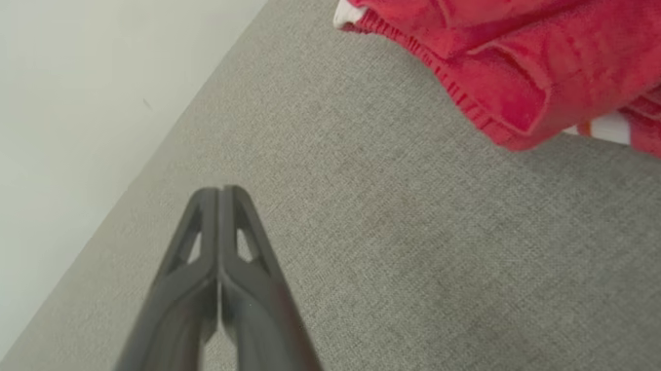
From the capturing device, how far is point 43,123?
0.558 meters

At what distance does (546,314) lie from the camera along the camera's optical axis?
0.553 feet

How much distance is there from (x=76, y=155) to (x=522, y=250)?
58.1 cm

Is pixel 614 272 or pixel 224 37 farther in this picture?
pixel 224 37

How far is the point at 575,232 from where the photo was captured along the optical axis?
0.570 feet

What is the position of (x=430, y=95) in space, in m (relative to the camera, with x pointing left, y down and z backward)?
(-0.047, -0.043, -0.242)

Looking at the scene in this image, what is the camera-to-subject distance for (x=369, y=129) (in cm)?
26.4

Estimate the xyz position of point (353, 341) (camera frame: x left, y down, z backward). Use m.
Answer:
(-0.009, 0.067, -0.208)

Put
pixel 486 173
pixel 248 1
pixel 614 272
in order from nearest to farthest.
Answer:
pixel 614 272, pixel 486 173, pixel 248 1

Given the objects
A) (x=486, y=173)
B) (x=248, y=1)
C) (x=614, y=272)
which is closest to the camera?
(x=614, y=272)

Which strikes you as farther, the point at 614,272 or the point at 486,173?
the point at 486,173

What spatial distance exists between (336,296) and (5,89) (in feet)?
1.739

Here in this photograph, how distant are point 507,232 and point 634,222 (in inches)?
1.49

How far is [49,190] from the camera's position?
601 millimetres

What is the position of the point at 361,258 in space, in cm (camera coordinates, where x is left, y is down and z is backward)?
(-1.4, 3.4, -22.5)

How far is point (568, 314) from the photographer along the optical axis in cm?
16.5

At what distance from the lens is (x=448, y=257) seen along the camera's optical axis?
7.79 inches

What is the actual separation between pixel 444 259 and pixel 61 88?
53.7cm

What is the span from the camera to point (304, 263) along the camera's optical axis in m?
0.247

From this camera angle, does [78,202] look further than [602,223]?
Yes

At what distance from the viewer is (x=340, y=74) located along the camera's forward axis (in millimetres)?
307

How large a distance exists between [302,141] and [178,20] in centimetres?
35.2

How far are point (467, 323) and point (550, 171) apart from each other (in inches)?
2.47
